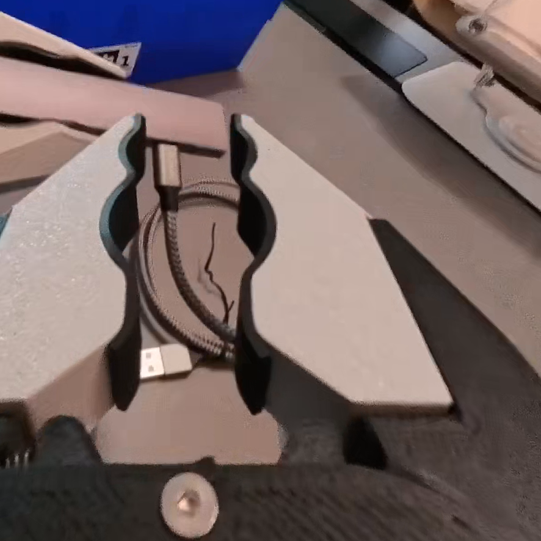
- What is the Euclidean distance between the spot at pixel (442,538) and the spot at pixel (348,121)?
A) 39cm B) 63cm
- A
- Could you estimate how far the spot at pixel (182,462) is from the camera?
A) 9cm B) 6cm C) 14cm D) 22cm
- D
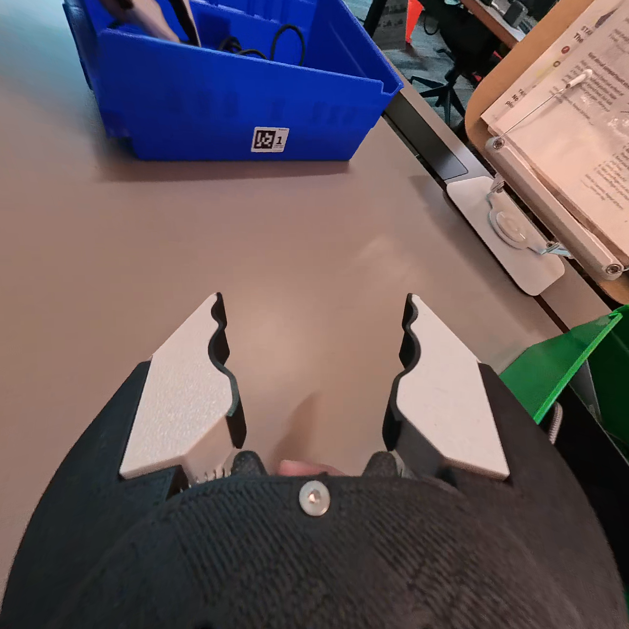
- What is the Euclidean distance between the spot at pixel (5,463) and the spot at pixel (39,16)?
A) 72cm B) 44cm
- B
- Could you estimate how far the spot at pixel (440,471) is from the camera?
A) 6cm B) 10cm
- A
